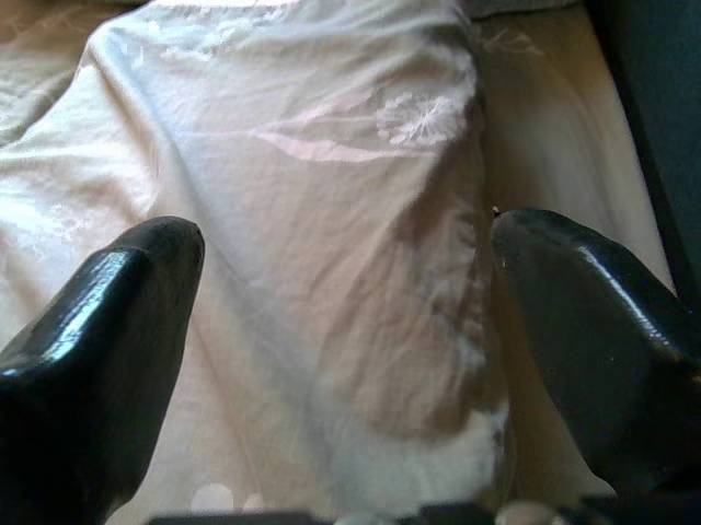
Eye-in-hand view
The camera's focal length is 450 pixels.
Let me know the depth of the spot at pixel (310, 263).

21.3 centimetres.

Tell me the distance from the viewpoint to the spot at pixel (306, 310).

19.6 centimetres.

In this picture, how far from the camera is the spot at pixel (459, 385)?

18.1 centimetres.

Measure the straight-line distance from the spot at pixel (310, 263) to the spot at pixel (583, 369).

15.3 centimetres.

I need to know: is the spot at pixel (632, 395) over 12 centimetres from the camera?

No.

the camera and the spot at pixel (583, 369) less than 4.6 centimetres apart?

No.

